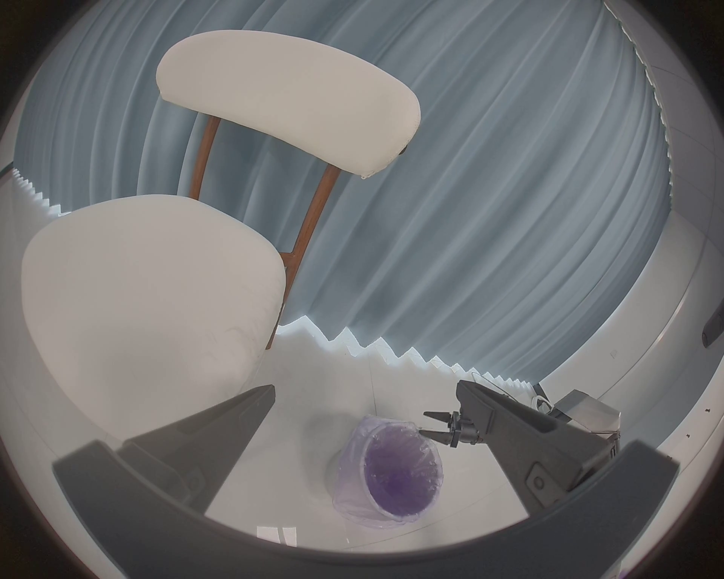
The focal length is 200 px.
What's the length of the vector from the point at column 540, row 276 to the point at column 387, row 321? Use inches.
30.5 in
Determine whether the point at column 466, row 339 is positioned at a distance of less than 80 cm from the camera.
No
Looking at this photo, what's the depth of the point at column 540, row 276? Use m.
0.729 m
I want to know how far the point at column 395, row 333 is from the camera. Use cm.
90.7 cm
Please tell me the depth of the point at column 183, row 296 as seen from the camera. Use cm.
16.4 cm
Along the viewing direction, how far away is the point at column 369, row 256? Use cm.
61.1 cm
